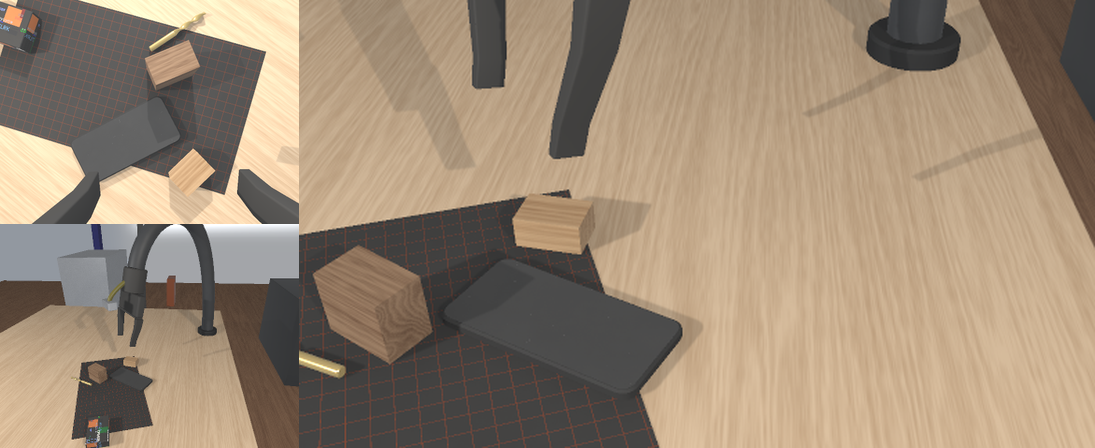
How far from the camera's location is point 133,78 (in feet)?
0.82

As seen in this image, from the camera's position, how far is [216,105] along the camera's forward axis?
9.63 inches

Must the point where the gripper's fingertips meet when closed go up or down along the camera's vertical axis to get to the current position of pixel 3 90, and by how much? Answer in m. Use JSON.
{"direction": "up", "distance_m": 0.081}

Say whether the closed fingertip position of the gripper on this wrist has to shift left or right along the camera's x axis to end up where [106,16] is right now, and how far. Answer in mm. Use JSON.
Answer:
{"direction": "left", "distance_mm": 75}

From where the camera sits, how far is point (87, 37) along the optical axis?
0.25 meters

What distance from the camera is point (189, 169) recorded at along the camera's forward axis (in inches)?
8.69

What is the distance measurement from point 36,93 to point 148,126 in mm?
170

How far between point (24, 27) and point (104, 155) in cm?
20.5

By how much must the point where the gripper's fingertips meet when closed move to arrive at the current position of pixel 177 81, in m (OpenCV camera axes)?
(0.026, -0.093, 0.122)

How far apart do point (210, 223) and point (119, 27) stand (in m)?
0.30

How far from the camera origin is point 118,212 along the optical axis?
0.25 metres

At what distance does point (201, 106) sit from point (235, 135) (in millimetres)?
61

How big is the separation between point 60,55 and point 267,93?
0.30 meters

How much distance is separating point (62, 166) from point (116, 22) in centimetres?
22.3

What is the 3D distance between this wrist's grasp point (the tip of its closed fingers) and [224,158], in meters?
0.15

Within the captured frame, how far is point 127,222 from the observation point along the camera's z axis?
0.806ft

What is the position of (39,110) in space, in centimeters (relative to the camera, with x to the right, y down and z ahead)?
(-16.0, -0.3, 25.3)

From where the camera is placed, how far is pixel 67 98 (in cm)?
25.2

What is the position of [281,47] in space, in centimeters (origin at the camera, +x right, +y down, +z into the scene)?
(18.4, -9.0, 24.4)

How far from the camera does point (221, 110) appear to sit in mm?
244

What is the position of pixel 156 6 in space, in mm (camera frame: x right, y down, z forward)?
(10, -153, 251)

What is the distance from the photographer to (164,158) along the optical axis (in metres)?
0.24
